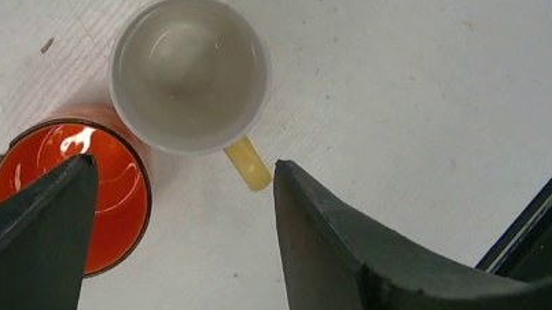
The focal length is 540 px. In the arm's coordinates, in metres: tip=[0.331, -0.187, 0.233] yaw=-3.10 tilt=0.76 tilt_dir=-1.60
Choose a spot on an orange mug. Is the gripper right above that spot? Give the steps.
Orange mug: at (33, 155)
Spot straight below the gripper: (176, 92)
Offset right in the picture: about -0.080 m
Offset up in the picture: about -0.031 m
Picture right, in the arm's axes = (cos(yaw), sin(yaw)) = (cos(-3.10), sin(-3.10)) = (-0.999, -0.042)
Picture up, in the arm's axes = (-sin(yaw), cos(yaw)) = (0.042, -0.999)
Move = offset right * picture right + offset up * picture up = -0.080 * (-0.999, -0.042) + (-0.031) * (0.042, -0.999) = (0.079, 0.034) m
Goal = tip + move = (0.331, -0.187) + (0.079, 0.034) = (0.410, -0.153) m
Length of the move = sqrt(0.079^2 + 0.034^2) = 0.086 m
Lined up (within 0.02 m)? 0.086 >= 0.02, so no
